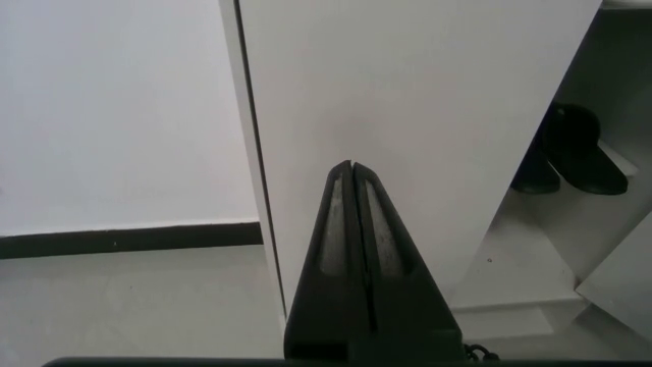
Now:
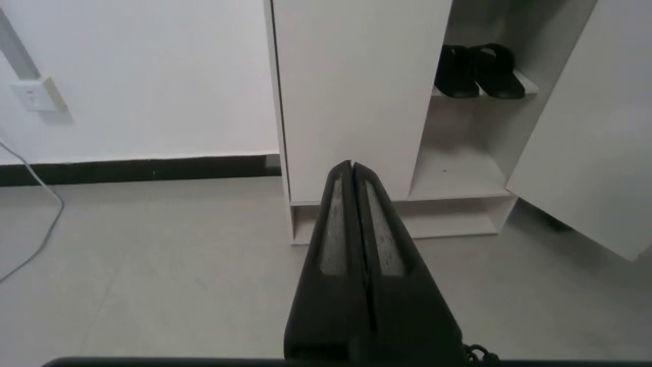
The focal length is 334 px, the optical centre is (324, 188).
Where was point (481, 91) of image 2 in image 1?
[559, 178]
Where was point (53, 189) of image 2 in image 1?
out of view
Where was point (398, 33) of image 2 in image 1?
[458, 126]
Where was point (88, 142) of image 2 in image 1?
[24, 212]
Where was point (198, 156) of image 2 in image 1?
[168, 225]
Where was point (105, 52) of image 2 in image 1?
[29, 109]
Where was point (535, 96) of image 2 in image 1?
[633, 179]
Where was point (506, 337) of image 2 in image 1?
out of view
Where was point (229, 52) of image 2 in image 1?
[199, 106]
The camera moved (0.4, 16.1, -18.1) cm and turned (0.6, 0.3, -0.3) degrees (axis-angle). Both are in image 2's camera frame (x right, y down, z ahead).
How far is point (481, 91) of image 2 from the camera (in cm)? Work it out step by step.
Match in image 1: (559, 178)
Lens distortion: small
Without the rotation = (559, 178) rotated by (-0.6, -0.3, 0.3) degrees = (556, 183)
Shift in y = 183 - 91 = 92 px
Pixels from centre = 183 - 188 = -5 px
Depth = (focal length * move down - pixels from centre * move ahead) / shift = (334 * 16.1 - (-5) * (-18.1)) / 92 = (5377.4 - 90.5) / 92 = 5286.9 / 92 = 57.5 cm
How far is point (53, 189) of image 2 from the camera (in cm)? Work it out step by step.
Match in image 1: out of view, so can't triangulate
Estimated depth ≈ 86.0 cm
